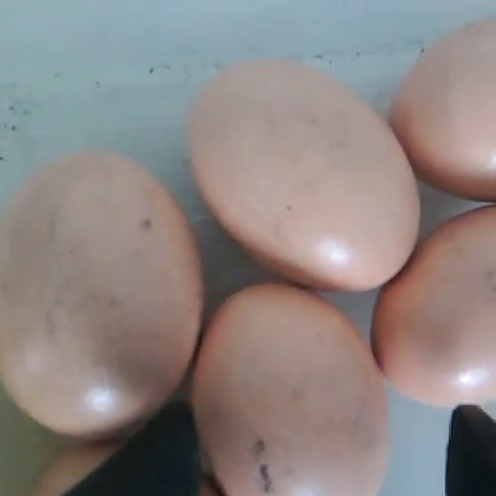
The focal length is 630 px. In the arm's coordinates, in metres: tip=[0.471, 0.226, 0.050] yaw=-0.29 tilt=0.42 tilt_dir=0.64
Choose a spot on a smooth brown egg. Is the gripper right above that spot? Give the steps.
Smooth brown egg: at (93, 286)
Going straight down, the gripper lands at: (319, 441)
Offset right in the image ≈ -0.042 m
Offset up in the image ≈ 0.030 m
Image right, in the arm's axes = (cos(yaw), sin(yaw)) = (cos(-0.29), sin(-0.29)) = (0.958, -0.286)
Image up, in the arm's axes = (-sin(yaw), cos(yaw)) = (0.286, 0.958)
Move = offset right * image right + offset up * image up = -0.042 * (0.958, -0.286) + 0.030 * (0.286, 0.958) = (-0.032, 0.041) m
Target = tip + move = (0.471, 0.226) + (-0.032, 0.041) = (0.439, 0.267) m
Length of the move = sqrt((-0.032)^2 + 0.041^2) = 0.052 m
Lined up (within 0.02 m)? 0.052 >= 0.02, so no
